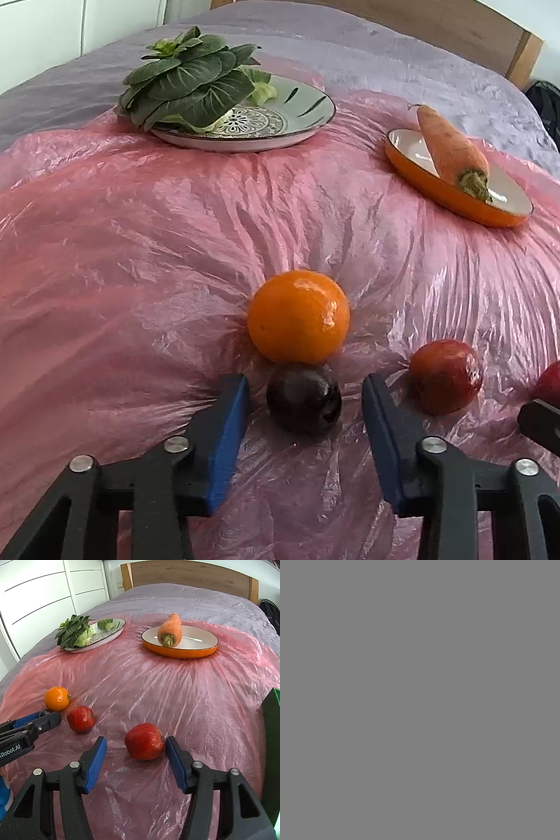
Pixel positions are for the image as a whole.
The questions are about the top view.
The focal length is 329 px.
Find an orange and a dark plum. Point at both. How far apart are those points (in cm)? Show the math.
Orange: pixel (298, 317), depth ≈ 11.6 cm
Dark plum: pixel (304, 399), depth ≈ 10.3 cm
Offset in the image plane ≈ 2.6 cm
Depth offset = 11.6 - 10.3 = 1.3 cm
Distance = √(offset in the image plane² + depth offset²) = √(2.6² + 1.3²) = 2.9 cm
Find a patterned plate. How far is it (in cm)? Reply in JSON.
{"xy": [301, 114], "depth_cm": 29.6}
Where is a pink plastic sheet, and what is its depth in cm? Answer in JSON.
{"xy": [88, 258], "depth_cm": 11.8}
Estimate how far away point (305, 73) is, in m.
0.371
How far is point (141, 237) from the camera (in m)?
0.134
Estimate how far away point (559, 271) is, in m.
0.218
